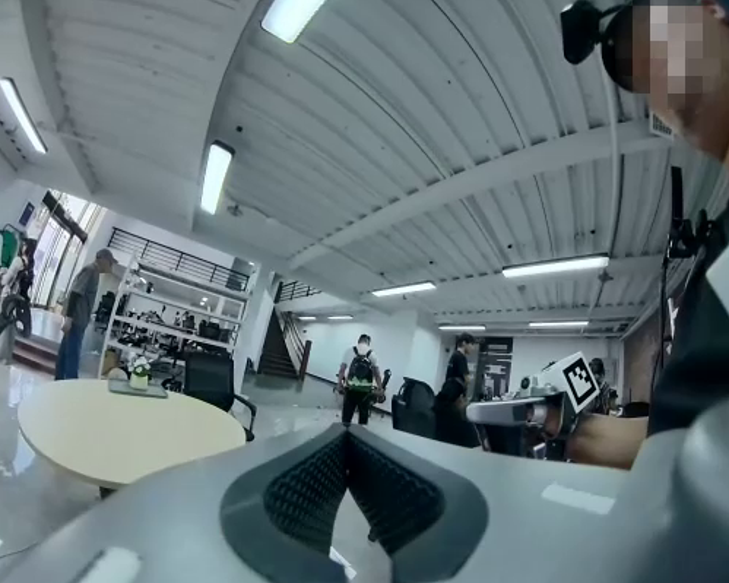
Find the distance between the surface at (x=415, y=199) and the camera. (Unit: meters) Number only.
2.1
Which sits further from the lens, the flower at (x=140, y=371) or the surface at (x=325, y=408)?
surface at (x=325, y=408)
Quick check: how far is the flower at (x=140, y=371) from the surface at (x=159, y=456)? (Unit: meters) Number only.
0.7
